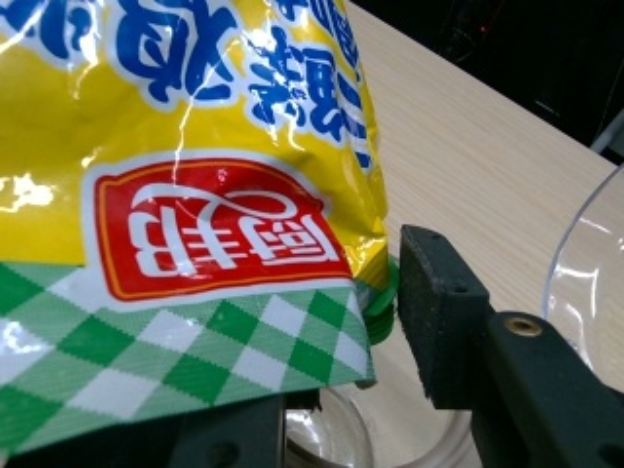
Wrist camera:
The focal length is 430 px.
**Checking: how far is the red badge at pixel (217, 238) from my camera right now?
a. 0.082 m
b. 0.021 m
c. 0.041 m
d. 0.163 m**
a.

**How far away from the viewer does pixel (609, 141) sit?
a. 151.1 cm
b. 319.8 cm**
a.

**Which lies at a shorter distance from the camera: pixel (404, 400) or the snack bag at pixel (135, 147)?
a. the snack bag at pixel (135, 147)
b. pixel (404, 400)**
a.

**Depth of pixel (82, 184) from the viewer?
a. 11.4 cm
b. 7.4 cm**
b.

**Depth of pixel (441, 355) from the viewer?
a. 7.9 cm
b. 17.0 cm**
a.

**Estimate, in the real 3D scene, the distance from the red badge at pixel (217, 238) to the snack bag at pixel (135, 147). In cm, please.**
2.3 cm

